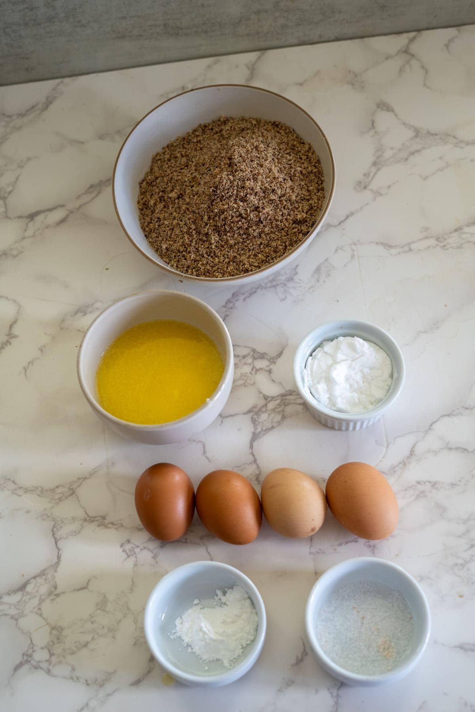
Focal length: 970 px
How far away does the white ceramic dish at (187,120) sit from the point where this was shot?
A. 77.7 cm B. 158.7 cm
A.
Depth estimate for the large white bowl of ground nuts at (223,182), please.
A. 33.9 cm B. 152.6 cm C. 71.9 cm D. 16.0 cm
C.
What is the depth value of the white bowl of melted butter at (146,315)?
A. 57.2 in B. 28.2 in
B.
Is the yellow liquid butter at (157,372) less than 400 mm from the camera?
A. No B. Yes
A.
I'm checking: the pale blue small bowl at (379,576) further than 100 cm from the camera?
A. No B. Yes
A.
